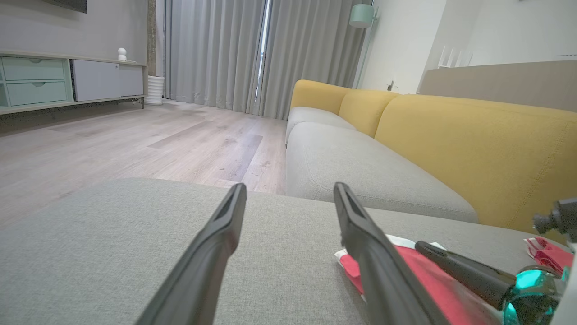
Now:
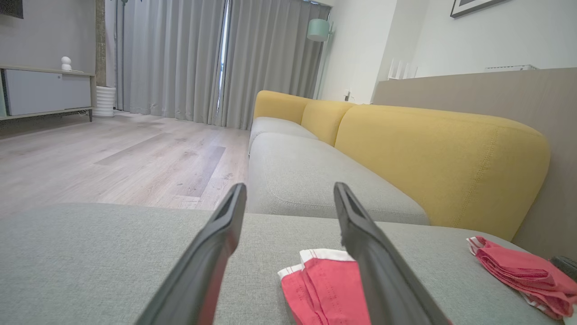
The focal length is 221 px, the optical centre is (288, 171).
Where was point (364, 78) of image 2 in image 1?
[410, 67]
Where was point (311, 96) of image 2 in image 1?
[350, 86]
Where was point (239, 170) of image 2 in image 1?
[276, 158]
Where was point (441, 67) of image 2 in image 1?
[500, 54]
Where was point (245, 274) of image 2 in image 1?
[300, 250]
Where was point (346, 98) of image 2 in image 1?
[389, 88]
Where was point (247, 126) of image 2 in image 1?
[283, 116]
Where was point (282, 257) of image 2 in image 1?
[332, 238]
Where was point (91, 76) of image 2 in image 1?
[143, 66]
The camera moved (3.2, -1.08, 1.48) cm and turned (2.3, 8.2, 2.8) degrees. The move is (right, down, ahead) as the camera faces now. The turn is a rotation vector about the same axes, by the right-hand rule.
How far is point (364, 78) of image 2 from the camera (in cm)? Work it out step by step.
Match in image 1: (410, 67)
Lens distortion: small
Without the rotation = (410, 67) rotated by (-2.3, -8.2, -2.8) degrees = (365, 79)
Parallax in x = 365 - 364 = 1 px, too small to triangulate
Depth: about 199.8 cm
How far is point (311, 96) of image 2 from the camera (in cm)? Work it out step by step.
Match in image 1: (350, 86)
Lens distortion: small
Without the rotation = (350, 86) rotated by (-2.3, -8.2, -2.8) degrees = (313, 96)
Parallax in x = 313 - 311 = 2 px, too small to triangulate
Depth: about 361.8 cm
